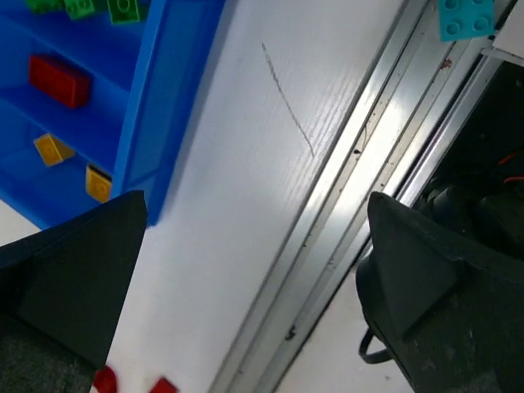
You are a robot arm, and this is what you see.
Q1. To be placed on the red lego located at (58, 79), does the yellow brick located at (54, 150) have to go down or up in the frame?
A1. up

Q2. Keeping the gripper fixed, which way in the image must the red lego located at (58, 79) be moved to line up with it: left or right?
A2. right

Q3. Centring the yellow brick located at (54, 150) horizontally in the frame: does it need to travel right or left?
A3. right

